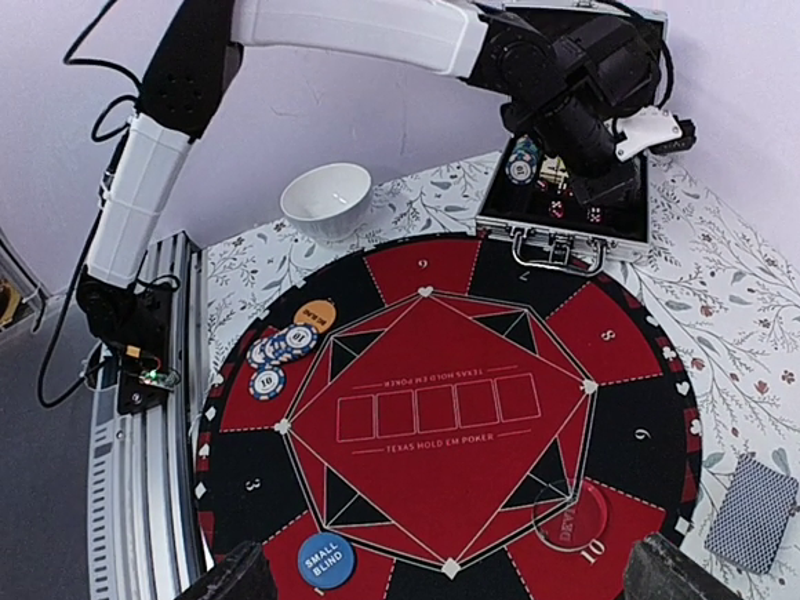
Q1. Straight-line distance, gripper fingertips to the blue disc at pixel (326, 557) in millimetres? No need to be exact.
A1. My estimate: 297mm.

